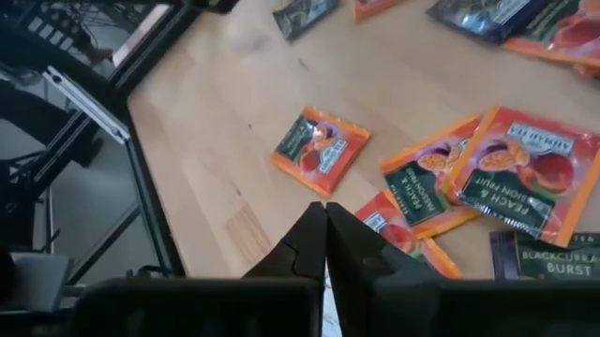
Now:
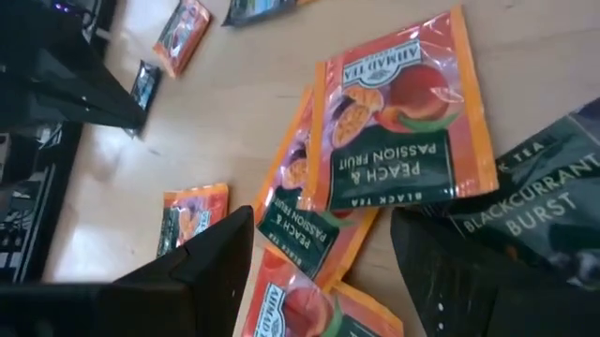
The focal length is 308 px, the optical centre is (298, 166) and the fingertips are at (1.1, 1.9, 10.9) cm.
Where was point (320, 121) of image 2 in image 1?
[475, 144]
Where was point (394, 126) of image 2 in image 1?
[525, 181]
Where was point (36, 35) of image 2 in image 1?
out of view
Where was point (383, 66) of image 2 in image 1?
[541, 141]
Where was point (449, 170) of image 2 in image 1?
[543, 223]
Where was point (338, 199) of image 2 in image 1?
[466, 199]
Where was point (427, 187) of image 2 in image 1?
[524, 223]
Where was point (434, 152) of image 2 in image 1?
[540, 208]
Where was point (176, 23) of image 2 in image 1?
out of view
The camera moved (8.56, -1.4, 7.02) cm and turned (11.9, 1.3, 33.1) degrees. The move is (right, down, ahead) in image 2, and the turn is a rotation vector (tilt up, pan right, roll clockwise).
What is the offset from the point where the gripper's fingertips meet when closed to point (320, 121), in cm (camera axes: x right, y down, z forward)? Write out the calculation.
In image 1: (475, 144)
Lens distortion: small
With the camera's turn undone = (475, 144) rotated by (-11.9, -1.3, -33.1) degrees = (440, 116)
Parallax in x = 440 - 320 = 120 px
Pixels from centre = 440 - 298 = 142 px
Depth = (focal length × move right - pixels from centre × move ahead) / parallax = (308 × 8.56 - 142 × 7.02) / 120 = (2636.48 - 996.84) / 120 = 1639.64 / 120 = 13.7 cm
Right of the camera = (x - centre x) × depth / focal length = (320 - 298) × 13.7 / 308 = 1.0 cm
Down from the camera = (y - centre y) × depth / focal length = (121 - 166) × 13.7 / 308 = -2.0 cm
Offset = (right, down, depth) - fingertips = (1.0, -2.0, 13.7) - (1.1, 1.9, 10.9) = (-0.1, -3.9, 2.8) cm
Is that point where the fingertips would close? no
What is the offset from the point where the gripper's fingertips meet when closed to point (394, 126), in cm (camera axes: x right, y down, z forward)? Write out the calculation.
In image 1: (525, 181)
Lens distortion: small
With the camera's turn undone = (525, 181) rotated by (-11.9, -1.3, -33.1) degrees = (502, 119)
Parallax in x = 502 - 394 = 108 px
Pixels from centre = 502 - 298 = 204 px
Depth = (focal length × move right - pixels from centre × move ahead) / parallax = (308 × 8.56 - 204 × 7.02) / 108 = (2636.48 - 1432.08) / 108 = 1204.4 / 108 = 11.2 cm
Right of the camera = (x - centre x) × depth / focal length = (394 - 298) × 11.2 / 308 = 3.5 cm
Down from the camera = (y - centre y) × depth / focal length = (126 - 166) × 11.2 / 308 = -1.5 cm
Offset = (right, down, depth) - fingertips = (3.5, -1.5, 11.2) - (1.1, 1.9, 10.9) = (2.4, -3.4, 0.3) cm
Is that point where the fingertips would close? no
